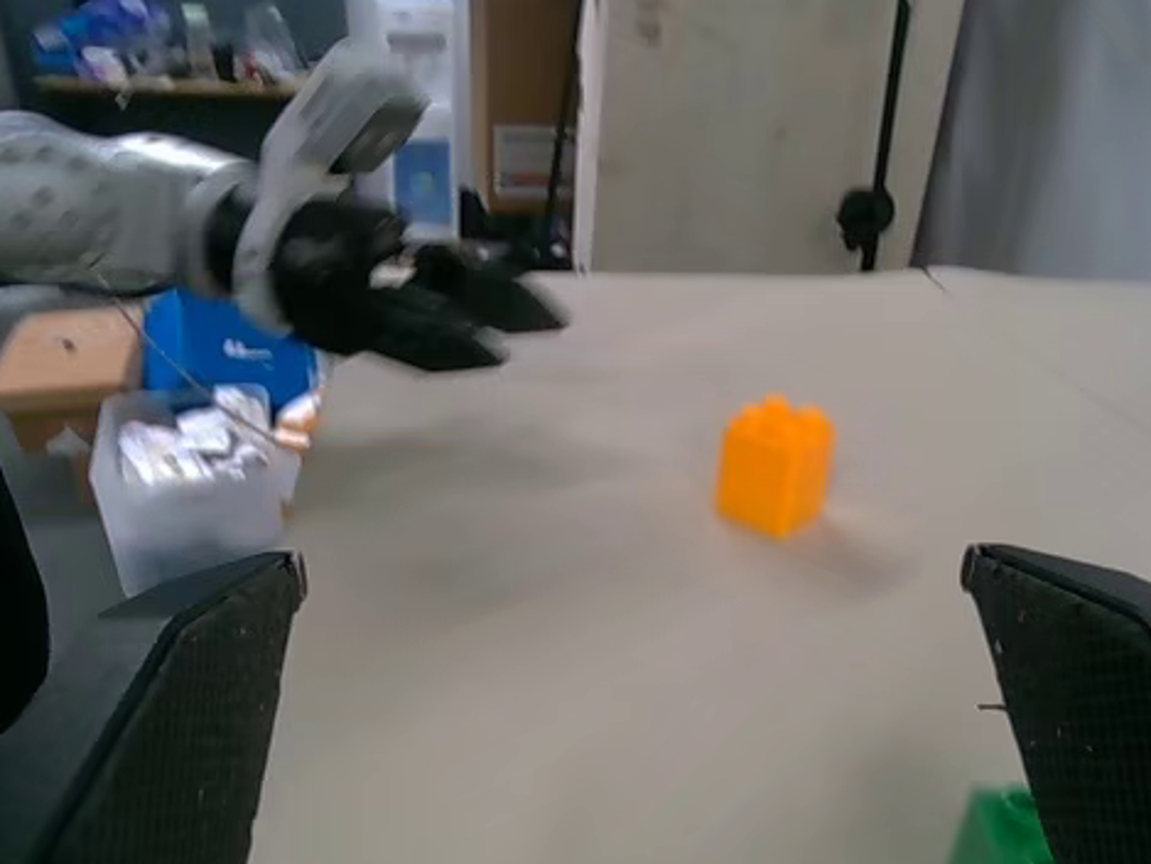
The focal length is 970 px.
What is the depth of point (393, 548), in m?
0.339
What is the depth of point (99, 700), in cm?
6.6
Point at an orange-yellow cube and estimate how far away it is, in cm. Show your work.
Position in the image: (774, 467)
Edges: (762, 531), (787, 404)
Apparent size = sqrt((787 - 762)**2 + (531 - 404)**2) = 129 px
Real size ~ 4.8 cm
Distance = focal length * real size / apparent size = 970 * 4.8 / 129 = 36.1 cm
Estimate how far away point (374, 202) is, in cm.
38.1
